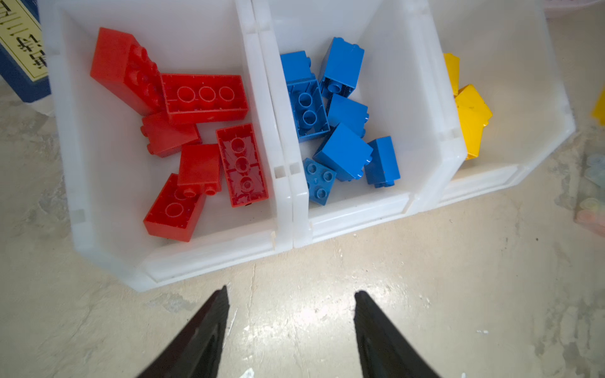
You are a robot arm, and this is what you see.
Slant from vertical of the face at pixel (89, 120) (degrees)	6°
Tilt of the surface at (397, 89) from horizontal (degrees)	87°
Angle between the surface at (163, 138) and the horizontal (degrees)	5°
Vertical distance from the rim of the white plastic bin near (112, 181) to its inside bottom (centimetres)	7 centimetres
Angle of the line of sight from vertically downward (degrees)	11°
